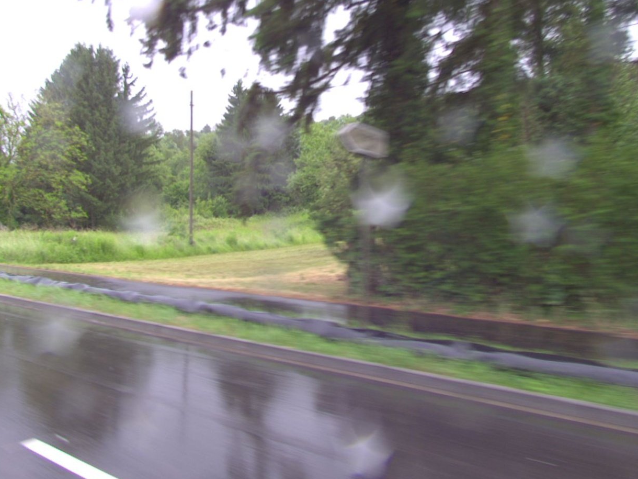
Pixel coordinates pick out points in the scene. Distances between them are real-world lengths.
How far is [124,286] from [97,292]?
7.55 feet

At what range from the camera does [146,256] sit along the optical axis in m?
29.8

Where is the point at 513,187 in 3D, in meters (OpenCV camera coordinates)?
(3.18, -0.85, 8.89)

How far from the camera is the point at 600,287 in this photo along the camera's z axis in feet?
26.9

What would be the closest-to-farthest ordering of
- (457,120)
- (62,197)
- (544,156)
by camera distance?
(544,156) < (457,120) < (62,197)

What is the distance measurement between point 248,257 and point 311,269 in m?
9.62

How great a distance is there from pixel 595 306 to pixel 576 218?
4.50 ft

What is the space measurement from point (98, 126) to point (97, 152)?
2668 mm

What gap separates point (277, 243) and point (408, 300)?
33835 millimetres

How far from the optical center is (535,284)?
8.87 meters

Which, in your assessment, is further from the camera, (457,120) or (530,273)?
(457,120)

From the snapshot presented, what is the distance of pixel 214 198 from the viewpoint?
78.4 m

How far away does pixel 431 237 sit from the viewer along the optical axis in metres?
9.79

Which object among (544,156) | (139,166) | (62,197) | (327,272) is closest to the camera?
(544,156)

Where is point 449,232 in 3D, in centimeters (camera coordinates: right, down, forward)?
(228, -13, 946)

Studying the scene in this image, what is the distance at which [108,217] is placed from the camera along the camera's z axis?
5326 cm

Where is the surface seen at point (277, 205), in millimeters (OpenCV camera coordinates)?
(-6393, -5068, 78759)

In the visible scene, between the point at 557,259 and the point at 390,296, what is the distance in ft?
9.79

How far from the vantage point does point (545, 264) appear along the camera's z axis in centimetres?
861

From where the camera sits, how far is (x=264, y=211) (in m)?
78.2

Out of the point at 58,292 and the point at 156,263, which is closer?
the point at 58,292

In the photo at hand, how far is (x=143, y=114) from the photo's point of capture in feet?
194

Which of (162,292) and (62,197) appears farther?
(62,197)
